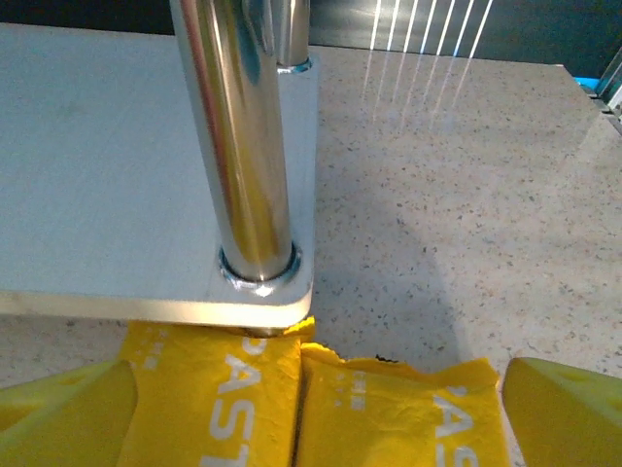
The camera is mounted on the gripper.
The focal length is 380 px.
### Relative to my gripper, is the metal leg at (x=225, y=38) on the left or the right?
Left

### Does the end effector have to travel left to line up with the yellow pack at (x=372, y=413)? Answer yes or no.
No

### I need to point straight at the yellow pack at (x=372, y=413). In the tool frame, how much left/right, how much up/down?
Right: 2.1 centimeters, down: 5.1 centimeters

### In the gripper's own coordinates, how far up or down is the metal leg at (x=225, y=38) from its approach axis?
Up: 7.5 centimeters

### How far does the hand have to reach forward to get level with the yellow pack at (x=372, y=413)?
3.1 centimeters

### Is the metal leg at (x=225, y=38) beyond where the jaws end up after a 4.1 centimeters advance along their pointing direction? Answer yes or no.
No

